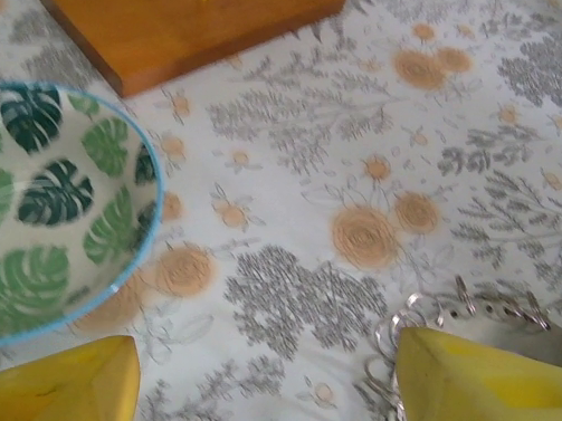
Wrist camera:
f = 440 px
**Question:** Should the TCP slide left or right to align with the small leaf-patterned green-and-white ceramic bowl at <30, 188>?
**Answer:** left

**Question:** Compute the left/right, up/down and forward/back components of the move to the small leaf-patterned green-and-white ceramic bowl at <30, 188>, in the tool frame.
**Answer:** left by 4.7 in; down by 0.9 in; forward by 5.2 in

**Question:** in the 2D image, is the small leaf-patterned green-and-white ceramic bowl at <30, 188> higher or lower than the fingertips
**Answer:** higher

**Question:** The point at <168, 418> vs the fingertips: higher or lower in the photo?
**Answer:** lower

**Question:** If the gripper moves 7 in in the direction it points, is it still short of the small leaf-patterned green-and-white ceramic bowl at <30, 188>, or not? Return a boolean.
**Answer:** false

